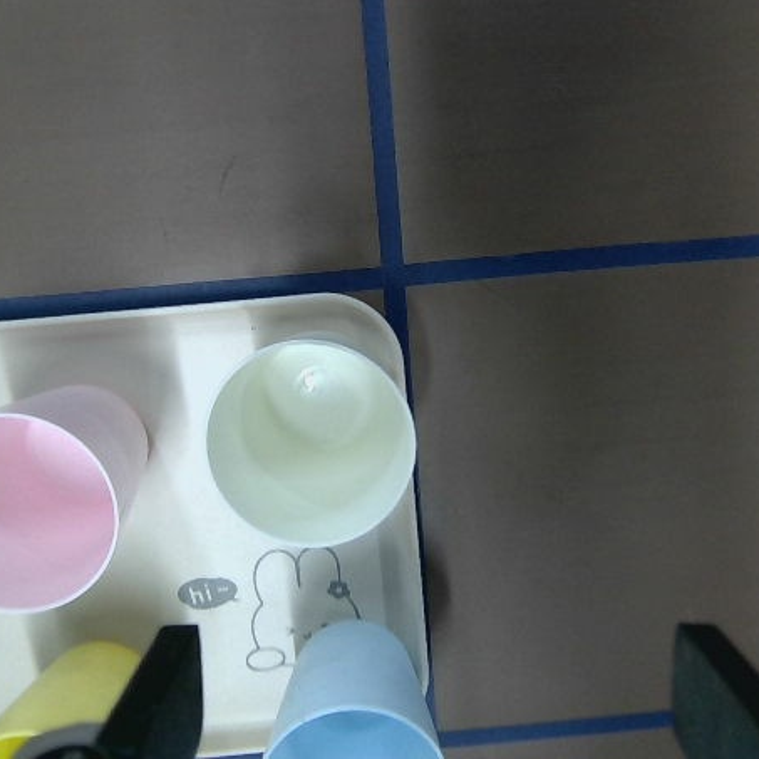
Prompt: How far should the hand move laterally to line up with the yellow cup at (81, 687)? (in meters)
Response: left: 0.143m

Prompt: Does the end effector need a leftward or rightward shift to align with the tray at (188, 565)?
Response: left

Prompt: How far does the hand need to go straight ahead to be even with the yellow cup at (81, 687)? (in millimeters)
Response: 159mm

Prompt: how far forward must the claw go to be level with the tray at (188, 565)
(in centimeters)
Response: 20.6cm

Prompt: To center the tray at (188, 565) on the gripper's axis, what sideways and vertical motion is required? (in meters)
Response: left: 0.108m, down: 0.065m

